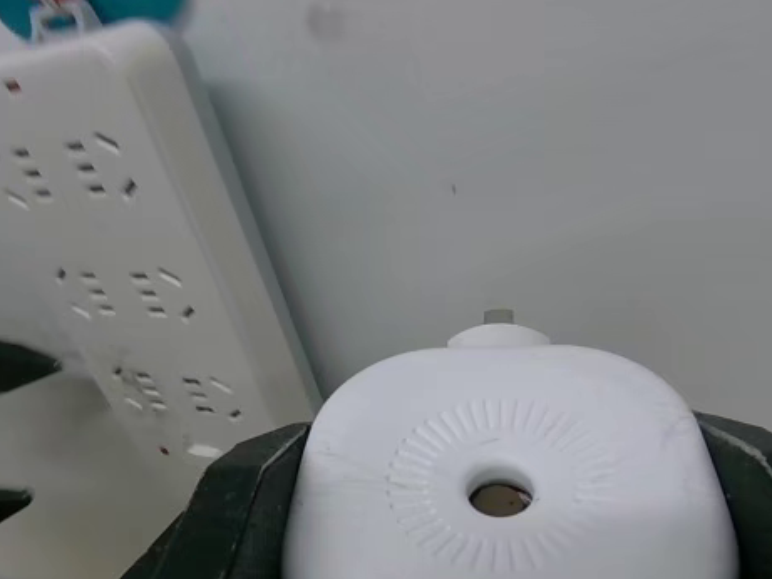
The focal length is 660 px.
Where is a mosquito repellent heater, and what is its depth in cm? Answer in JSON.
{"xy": [513, 556], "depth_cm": 7.3}
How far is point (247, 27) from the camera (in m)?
0.182
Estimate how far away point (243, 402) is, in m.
0.218
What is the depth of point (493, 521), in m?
0.077
